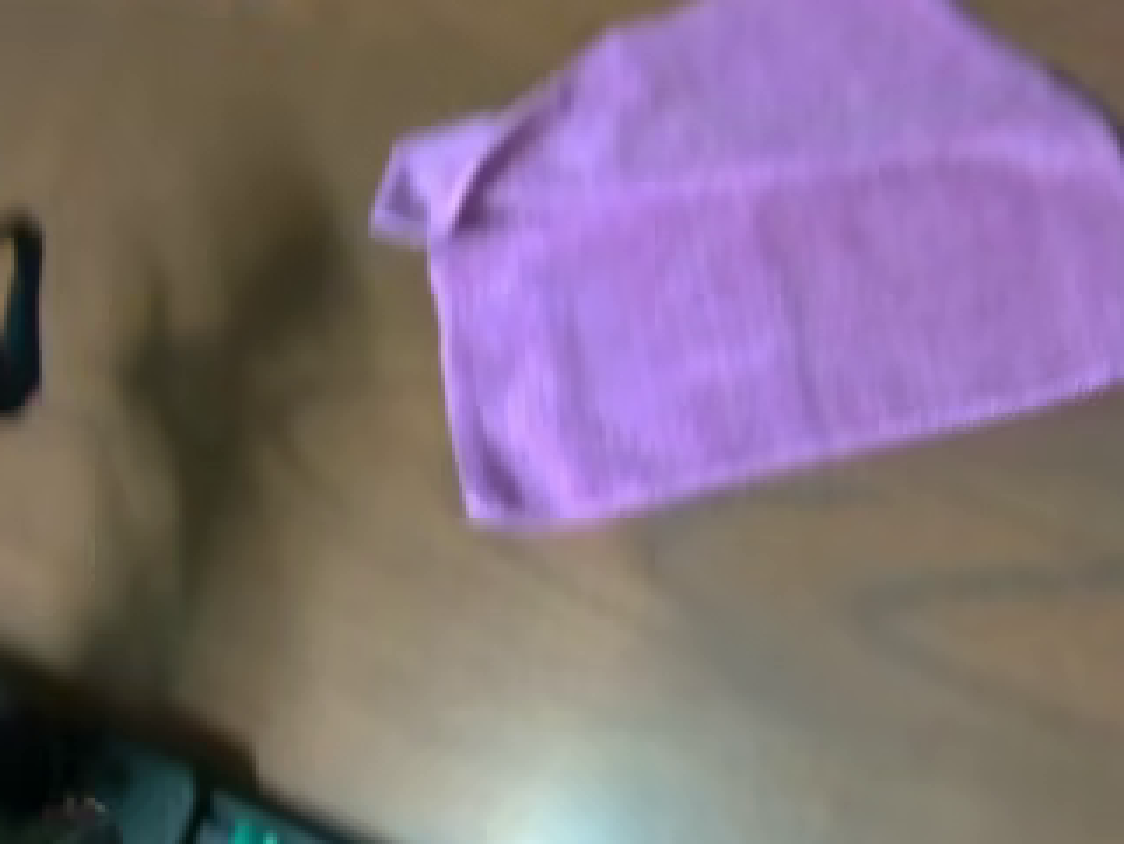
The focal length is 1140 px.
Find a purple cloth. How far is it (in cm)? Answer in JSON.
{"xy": [789, 246], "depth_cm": 48.6}
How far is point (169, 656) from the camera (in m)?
0.546
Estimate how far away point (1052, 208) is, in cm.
45.6
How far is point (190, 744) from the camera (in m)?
0.529
